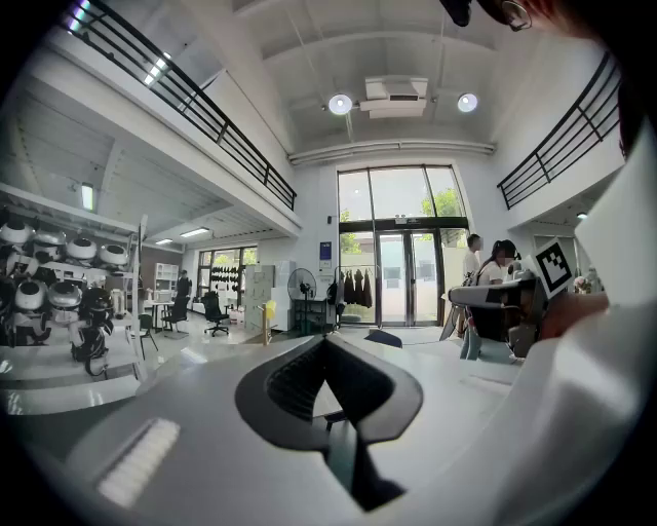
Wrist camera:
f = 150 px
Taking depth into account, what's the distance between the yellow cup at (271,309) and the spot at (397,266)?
Approximately 3.65 metres.
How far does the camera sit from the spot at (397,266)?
Approximately 3.67 metres.
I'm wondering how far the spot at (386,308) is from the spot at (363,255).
Approximately 1.47 metres.
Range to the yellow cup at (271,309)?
Approximately 0.72 metres.
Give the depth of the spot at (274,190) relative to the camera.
Approximately 3.43 metres.
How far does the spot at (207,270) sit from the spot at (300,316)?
Approximately 4.09 metres.
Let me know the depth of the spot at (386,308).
Approximately 3.60 metres.
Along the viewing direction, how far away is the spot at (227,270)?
Approximately 5.00 metres.
